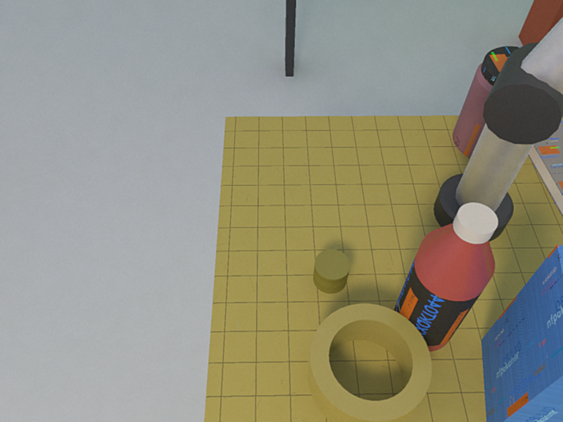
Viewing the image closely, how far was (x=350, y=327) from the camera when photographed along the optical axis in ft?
1.612

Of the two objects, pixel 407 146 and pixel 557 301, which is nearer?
pixel 557 301

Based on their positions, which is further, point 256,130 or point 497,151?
point 256,130

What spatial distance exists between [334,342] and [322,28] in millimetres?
2076

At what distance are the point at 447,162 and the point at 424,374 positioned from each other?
319 millimetres

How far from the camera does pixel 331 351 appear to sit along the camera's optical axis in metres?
0.503

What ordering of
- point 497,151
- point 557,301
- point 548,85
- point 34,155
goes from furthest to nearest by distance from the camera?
point 34,155 > point 497,151 > point 548,85 > point 557,301

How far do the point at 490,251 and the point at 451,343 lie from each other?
0.149 m

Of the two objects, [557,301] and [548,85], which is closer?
[557,301]

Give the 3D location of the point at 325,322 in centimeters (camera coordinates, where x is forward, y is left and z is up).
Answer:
(48.1, -4.2, -10.6)

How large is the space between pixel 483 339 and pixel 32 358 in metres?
1.257

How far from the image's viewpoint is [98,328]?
1.428m

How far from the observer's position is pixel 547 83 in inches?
16.87

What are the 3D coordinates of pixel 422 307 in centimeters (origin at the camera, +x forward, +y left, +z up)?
(45.6, -12.7, -8.7)

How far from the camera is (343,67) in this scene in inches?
84.73

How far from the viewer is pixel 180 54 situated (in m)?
2.197

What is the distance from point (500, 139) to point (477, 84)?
0.144 meters

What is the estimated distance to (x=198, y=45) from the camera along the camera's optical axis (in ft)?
7.346

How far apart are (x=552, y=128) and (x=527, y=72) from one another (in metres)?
0.053

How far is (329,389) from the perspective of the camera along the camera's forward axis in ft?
1.453

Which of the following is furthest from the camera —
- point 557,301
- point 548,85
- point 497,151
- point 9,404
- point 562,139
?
point 9,404

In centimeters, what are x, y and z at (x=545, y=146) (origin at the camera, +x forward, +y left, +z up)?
(66.6, -34.6, 8.4)

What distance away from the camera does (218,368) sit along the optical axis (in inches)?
19.78
